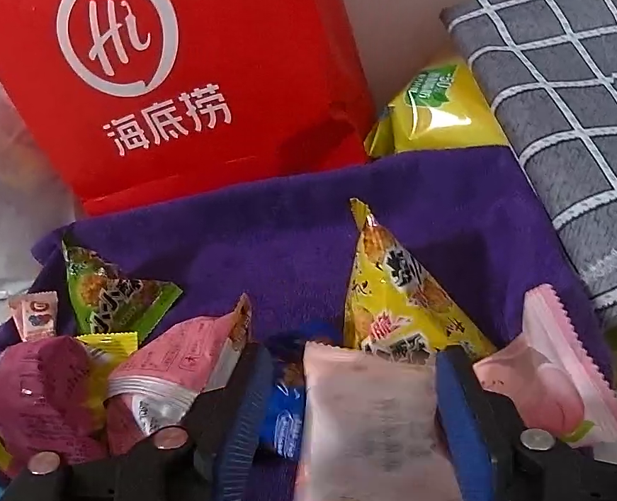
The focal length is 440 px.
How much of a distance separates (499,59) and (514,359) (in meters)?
0.176

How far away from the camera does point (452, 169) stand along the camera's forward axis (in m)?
0.220

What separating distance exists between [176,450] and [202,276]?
0.198 m

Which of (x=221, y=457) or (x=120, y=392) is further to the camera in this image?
(x=120, y=392)

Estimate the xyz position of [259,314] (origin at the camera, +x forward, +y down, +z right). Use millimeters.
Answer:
(233, 34, -26)

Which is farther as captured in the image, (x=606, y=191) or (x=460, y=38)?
(x=460, y=38)

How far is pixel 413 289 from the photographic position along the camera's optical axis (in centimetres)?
15.9

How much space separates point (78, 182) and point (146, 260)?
84 mm

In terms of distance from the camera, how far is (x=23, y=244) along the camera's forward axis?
0.315 m

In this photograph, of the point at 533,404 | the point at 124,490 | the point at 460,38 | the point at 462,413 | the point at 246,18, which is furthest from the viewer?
the point at 460,38

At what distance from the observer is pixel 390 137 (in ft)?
0.845

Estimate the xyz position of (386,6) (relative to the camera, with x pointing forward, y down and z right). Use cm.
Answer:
(29.0, -18.5, 5.5)

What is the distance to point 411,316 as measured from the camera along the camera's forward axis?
0.504ft

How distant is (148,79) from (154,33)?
3.0cm

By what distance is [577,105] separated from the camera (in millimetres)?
188

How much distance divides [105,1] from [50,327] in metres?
0.200

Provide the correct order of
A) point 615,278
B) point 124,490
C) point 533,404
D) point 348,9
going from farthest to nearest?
point 348,9 > point 615,278 > point 533,404 > point 124,490

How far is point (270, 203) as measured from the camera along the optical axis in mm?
262

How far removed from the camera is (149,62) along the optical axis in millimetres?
221

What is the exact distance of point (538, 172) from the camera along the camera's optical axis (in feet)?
0.594

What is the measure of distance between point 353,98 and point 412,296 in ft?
0.478

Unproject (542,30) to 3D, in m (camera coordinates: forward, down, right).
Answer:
(0.218, -0.137, 0.142)

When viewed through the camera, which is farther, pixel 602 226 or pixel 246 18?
pixel 246 18
